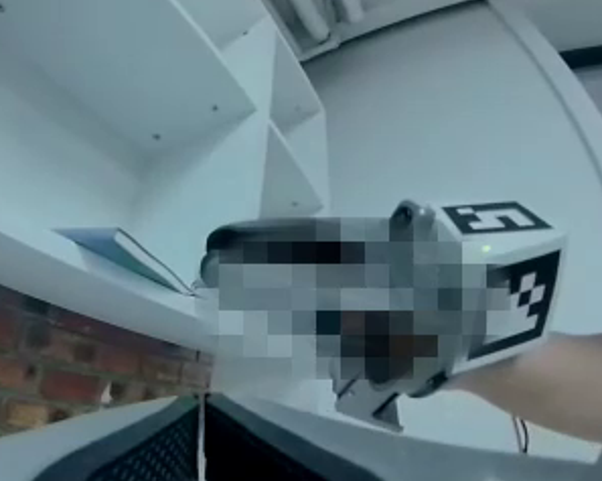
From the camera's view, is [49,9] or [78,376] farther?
[78,376]

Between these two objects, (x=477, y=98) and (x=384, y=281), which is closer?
(x=384, y=281)

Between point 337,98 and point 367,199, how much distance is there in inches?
21.43

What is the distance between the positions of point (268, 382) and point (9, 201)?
0.535 meters

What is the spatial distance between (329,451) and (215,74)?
430 mm

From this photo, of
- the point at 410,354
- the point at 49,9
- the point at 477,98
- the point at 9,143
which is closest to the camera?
the point at 410,354

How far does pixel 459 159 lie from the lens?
1.004 m

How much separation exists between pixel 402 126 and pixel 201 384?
1.084m

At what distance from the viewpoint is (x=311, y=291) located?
15.9 centimetres

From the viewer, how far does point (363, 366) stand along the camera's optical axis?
0.171 meters

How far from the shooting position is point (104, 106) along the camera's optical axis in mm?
401

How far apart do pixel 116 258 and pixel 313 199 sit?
1.659 feet

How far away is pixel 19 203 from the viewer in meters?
0.288

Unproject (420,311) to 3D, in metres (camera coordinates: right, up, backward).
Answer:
(0.060, -0.034, -0.152)

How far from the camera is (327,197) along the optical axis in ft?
2.306

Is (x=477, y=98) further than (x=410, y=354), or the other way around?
(x=477, y=98)

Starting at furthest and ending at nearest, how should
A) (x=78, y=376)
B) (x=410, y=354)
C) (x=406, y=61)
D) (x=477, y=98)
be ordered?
(x=406, y=61), (x=477, y=98), (x=78, y=376), (x=410, y=354)

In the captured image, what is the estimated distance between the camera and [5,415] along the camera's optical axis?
0.844ft

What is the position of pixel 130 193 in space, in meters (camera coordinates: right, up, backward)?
(-0.291, 0.085, -0.472)

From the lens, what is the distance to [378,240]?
198mm

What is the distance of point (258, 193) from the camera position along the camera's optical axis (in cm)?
39.7

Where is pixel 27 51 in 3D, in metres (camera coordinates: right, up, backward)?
(-0.371, 0.286, -0.282)

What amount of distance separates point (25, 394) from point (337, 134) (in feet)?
4.139
